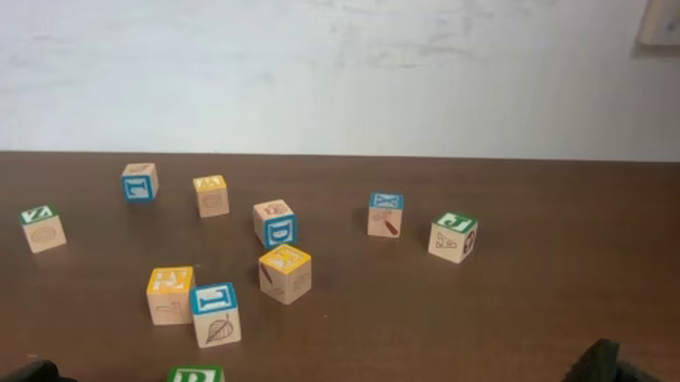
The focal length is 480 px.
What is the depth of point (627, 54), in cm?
53.8
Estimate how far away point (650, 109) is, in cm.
56.7
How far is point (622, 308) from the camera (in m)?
0.362
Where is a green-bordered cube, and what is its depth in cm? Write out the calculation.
Pixel: (40, 222)
Edges: (36, 208), (49, 246)
Span in the image = sqrt((49 - 36)^2 + (246 - 208)^2) = 40 px
Real span: about 3.7 cm
Depth = focal length * real span / span in the image = 480 * 3.7 / 40 = 44.4 cm
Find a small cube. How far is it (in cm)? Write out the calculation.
Pixel: (284, 268)
Edges: (285, 245), (285, 303)
Span in the image = 303 - 245 = 58 px
Real span: about 4.5 cm
Depth = focal length * real span / span in the image = 480 * 4.5 / 58 = 37.2 cm
